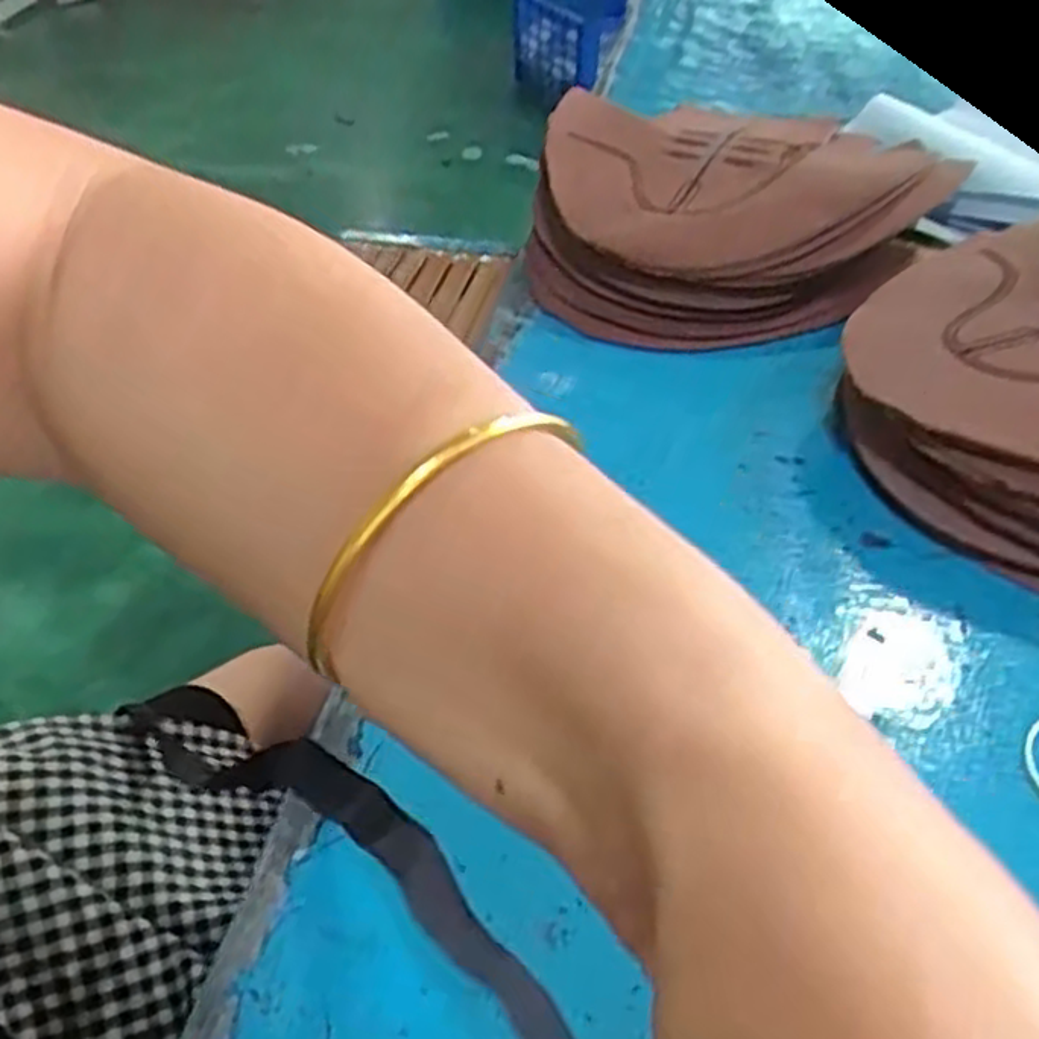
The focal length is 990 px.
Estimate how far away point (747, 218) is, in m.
0.49
